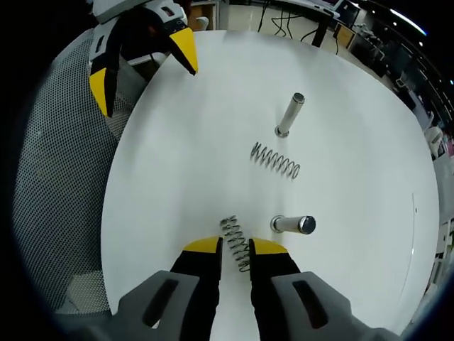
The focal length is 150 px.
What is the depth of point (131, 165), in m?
0.15
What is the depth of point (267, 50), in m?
0.24
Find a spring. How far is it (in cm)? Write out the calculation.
Pixel: (287, 167)
Endpoints: (252, 149), (298, 173)
Apparent size = √((298 − 252)² + (173 − 149)²) = 52 px
Physical size ≈ 5.5 cm
Distance from the camera = focal length × physical size / apparent size = 150 × 5.5 / 52 = 15.9 cm
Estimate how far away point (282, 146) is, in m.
0.16
